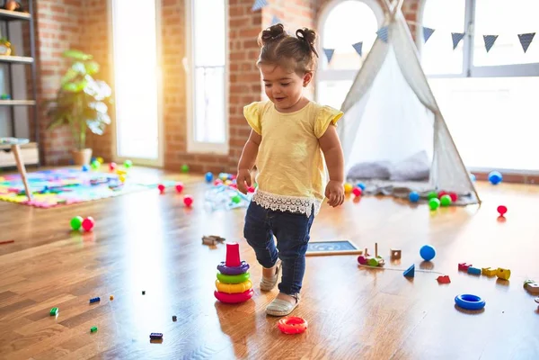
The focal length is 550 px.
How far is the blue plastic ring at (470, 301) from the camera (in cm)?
185.1
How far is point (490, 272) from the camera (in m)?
2.180
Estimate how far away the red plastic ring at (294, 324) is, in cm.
167.1
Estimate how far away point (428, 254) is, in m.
2.389
